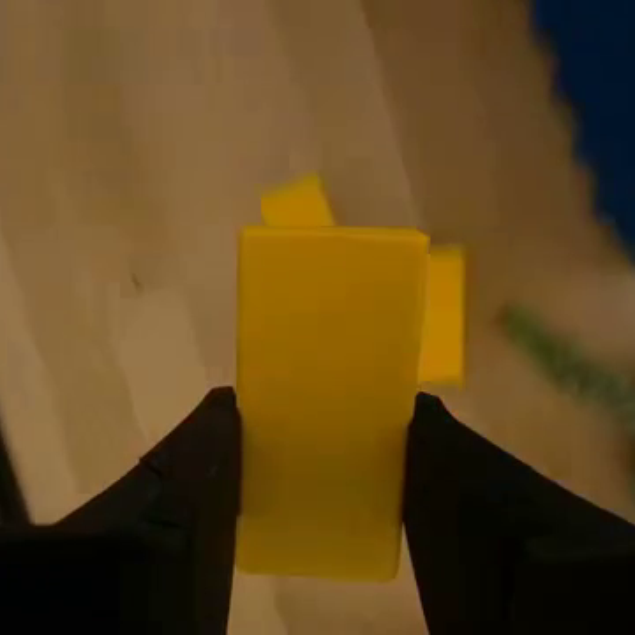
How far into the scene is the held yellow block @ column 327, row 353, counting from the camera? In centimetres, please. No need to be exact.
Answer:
The camera is 9 centimetres from the held yellow block @ column 327, row 353.
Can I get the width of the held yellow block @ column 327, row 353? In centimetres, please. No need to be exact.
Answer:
3 centimetres or so.
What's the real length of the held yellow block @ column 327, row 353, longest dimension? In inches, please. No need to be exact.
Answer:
2 inches.
